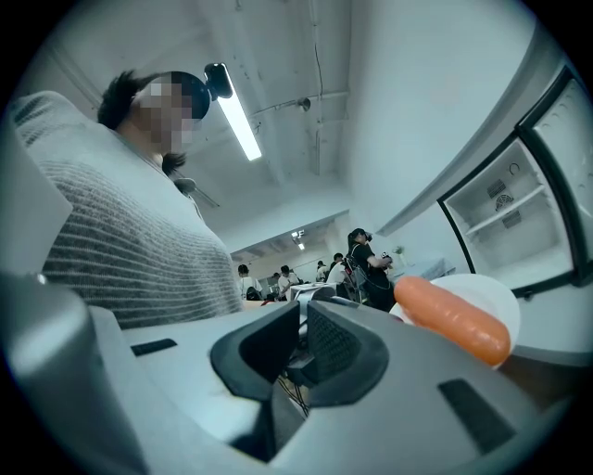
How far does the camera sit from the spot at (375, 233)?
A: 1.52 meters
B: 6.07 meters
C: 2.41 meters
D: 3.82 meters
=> C
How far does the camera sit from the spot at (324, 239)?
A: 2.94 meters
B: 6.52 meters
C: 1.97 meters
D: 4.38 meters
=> D
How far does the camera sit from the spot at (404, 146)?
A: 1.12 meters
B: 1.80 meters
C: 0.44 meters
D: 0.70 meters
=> A
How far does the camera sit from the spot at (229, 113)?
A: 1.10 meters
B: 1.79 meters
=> A
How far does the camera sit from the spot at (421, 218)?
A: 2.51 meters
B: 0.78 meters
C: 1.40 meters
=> C
